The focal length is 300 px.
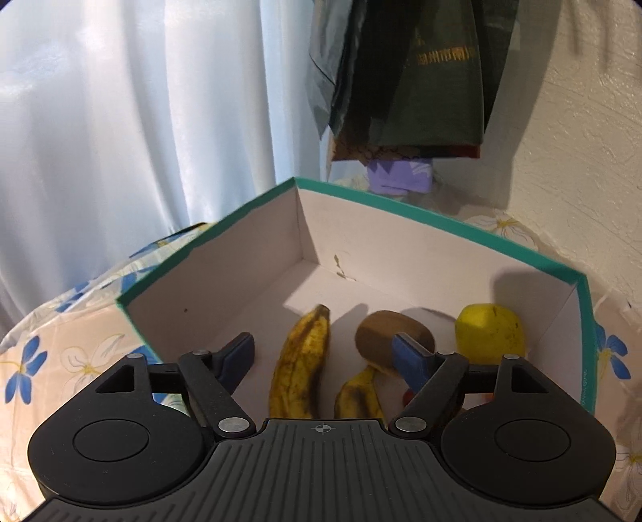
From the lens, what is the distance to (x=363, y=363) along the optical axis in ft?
0.816

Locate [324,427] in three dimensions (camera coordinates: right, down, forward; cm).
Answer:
(0.1, 3.7, 6.1)

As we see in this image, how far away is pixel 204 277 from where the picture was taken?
0.784ft

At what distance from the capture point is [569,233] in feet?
1.063

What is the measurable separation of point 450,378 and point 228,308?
23.8 centimetres

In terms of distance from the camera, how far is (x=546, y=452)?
4.2cm

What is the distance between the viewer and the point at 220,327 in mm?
276

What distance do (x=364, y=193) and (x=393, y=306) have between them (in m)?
0.118

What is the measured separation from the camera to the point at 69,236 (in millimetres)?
328

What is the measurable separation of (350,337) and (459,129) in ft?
0.692

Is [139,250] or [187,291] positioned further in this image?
[139,250]

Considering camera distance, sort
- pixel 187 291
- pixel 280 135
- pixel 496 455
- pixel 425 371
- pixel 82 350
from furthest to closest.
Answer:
pixel 280 135 > pixel 82 350 > pixel 187 291 > pixel 425 371 > pixel 496 455

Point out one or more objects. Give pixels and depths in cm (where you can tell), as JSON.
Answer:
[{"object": "brown kiwi", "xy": [385, 337]}, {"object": "teal-rimmed white box", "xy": [441, 225], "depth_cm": 22.9}, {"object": "white curtain", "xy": [141, 140], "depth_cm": 33.0}, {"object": "yellow apple", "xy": [490, 335], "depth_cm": 20.3}]

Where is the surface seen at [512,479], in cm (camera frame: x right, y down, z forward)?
(3.8, 4.2, 3.9)

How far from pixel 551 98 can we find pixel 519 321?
30.6 cm

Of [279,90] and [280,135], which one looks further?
[280,135]

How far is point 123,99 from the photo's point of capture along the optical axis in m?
0.281

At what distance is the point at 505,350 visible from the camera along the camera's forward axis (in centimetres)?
19.6
